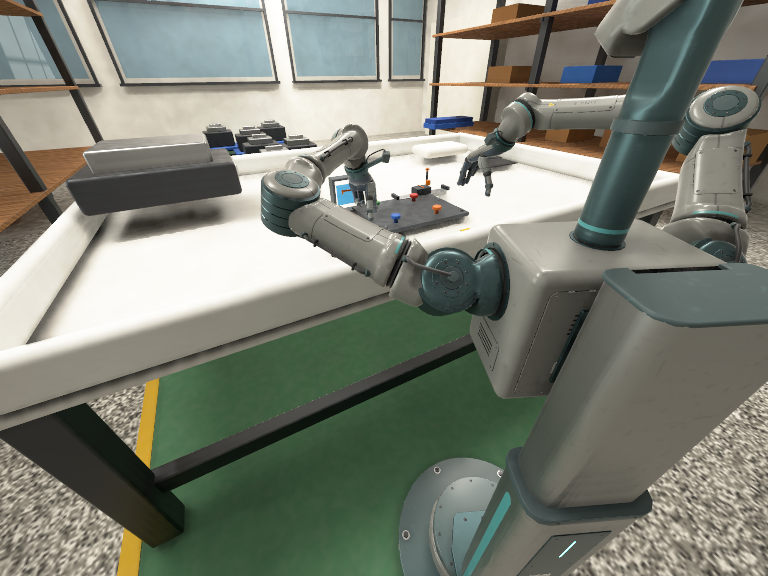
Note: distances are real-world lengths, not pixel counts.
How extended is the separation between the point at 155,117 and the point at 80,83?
1.128 metres

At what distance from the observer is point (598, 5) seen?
122.67 inches

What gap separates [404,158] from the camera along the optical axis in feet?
8.041

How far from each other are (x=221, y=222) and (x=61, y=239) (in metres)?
0.523

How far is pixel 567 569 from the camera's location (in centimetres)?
61.2

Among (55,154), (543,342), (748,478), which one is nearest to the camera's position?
(543,342)

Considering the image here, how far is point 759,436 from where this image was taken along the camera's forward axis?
1327 millimetres

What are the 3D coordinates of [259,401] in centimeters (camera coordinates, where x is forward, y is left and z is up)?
(149.4, 61.9, -56.5)

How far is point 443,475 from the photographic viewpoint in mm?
1170

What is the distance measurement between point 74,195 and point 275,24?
7.565m

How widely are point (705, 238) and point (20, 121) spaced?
9.153m

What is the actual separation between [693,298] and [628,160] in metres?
0.174

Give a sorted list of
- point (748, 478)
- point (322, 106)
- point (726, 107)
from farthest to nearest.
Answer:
1. point (322, 106)
2. point (748, 478)
3. point (726, 107)

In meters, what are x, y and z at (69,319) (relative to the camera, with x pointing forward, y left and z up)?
(0.831, 0.870, -0.087)

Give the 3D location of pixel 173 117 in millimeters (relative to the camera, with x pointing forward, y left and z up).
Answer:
(6387, 4476, 3625)

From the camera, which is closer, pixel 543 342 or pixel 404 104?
pixel 543 342

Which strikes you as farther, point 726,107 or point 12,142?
point 12,142

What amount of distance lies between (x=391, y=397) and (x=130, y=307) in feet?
3.653

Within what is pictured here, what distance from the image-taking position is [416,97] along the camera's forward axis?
8.593 m

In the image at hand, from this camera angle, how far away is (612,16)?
0.329 meters

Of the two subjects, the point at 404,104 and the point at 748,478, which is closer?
the point at 748,478

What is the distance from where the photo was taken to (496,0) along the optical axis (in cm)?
594.8

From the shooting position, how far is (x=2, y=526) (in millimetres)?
1090
